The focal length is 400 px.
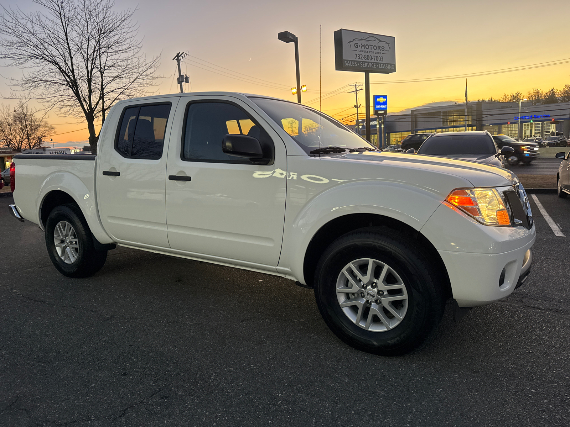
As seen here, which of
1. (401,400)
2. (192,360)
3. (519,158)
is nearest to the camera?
(401,400)

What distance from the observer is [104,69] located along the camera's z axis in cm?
1845

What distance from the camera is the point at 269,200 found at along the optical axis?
3062 mm

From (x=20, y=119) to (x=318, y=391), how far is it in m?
88.5

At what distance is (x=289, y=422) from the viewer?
2109mm

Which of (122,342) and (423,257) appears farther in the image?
(122,342)

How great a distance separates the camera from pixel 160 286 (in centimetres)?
431

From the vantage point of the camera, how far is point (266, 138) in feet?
10.3

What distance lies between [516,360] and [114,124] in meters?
4.08

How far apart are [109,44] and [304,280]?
745 inches

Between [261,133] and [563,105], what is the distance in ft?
306

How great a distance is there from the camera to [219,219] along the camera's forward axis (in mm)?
3303

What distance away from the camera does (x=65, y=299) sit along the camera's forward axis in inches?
156

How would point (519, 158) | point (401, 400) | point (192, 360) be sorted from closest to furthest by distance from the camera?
point (401, 400) → point (192, 360) → point (519, 158)

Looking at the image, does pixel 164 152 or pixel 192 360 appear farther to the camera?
pixel 164 152

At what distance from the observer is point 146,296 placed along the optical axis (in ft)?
13.2

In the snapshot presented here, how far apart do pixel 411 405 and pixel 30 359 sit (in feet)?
8.42

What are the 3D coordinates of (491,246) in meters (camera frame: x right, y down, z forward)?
(1.24, 0.20, 2.41)

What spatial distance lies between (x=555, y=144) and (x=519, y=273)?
4914 centimetres

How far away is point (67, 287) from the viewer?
432cm

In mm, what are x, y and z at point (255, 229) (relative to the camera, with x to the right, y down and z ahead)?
(-234, 128, 3154)

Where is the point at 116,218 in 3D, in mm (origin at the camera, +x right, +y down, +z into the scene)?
(-1696, 48, 4031)
